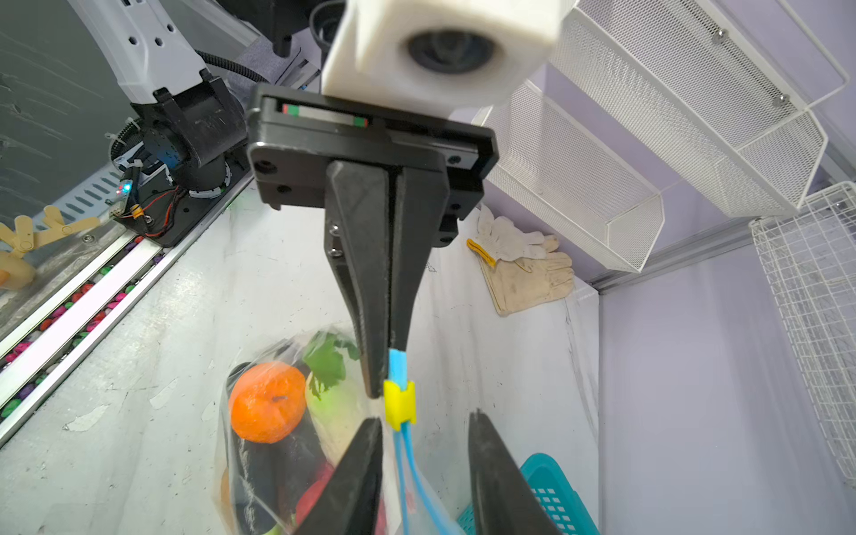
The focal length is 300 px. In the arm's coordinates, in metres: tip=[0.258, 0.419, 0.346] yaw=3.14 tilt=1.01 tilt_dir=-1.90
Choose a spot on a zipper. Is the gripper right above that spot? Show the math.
Zipper: pixel (401, 406)
Where the gripper would land: (401, 429)
Offset right in the picture ≈ -0.001 m
Offset up in the picture ≈ 0.007 m
Picture right, in the arm's axes = (cos(yaw), sin(yaw)) = (cos(3.14), sin(3.14)) = (-1.000, 0.002)
Picture up, in the arm's axes = (-sin(yaw), cos(yaw)) = (-0.002, -1.000)
Move = offset right * picture right + offset up * picture up = -0.001 * (-1.000, 0.002) + 0.007 * (-0.002, -1.000) = (0.001, -0.007) m
Target = tip + move = (0.258, 0.419) + (0.001, -0.007) = (0.259, 0.412) m
Length of the move = sqrt(0.001^2 + (-0.007)^2) = 0.007 m
Lined up (within 0.02 m)? 0.007 < 0.02, so yes
